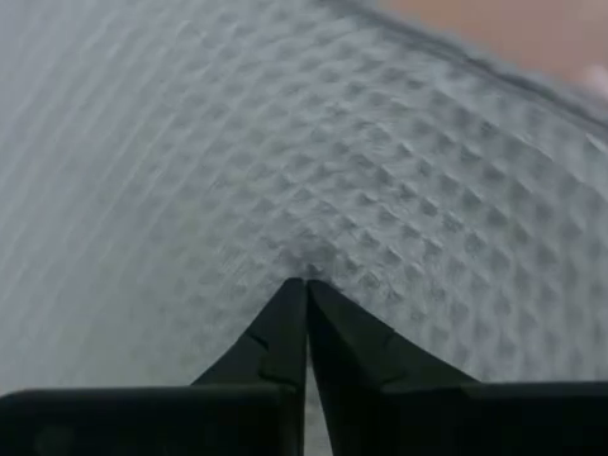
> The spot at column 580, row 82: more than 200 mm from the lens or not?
No
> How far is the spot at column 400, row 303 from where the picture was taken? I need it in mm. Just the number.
105
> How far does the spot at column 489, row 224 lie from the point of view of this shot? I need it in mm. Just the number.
103
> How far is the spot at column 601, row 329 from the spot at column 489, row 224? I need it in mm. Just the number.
35
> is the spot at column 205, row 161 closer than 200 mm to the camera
Yes
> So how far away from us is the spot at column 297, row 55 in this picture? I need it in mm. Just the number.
108
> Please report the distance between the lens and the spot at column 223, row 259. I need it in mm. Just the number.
109
